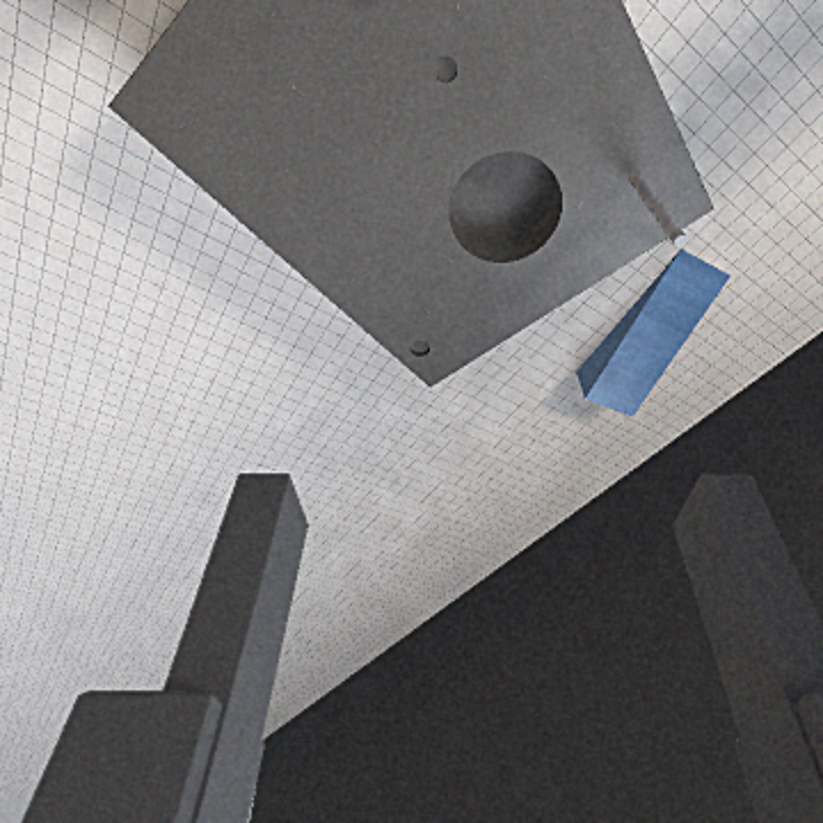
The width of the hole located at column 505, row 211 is 2.1 inches.
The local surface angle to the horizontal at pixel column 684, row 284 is 15 degrees.
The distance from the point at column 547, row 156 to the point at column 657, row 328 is 6.4 inches.
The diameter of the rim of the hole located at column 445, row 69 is 0.4 inches.
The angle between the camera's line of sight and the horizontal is 45 degrees.
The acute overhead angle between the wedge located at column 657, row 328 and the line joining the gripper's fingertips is 63 degrees.
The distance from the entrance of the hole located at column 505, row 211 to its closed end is 0.9 inches.
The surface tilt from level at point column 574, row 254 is 0 degrees.
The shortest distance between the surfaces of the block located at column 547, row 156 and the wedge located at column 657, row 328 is 2.0 inches.
